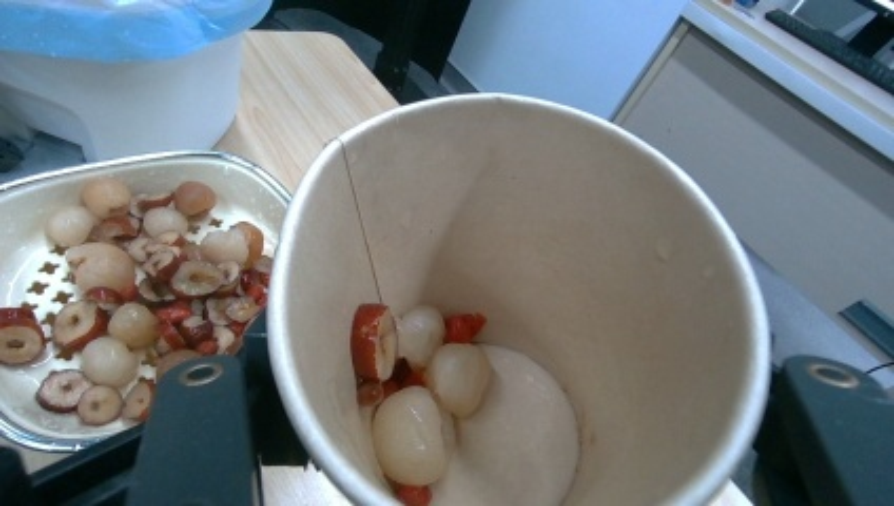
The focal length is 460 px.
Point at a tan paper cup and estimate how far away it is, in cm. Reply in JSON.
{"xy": [528, 285], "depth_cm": 14.3}
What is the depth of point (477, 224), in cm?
13.0
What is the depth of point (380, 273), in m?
0.120
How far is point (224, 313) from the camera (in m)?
0.214
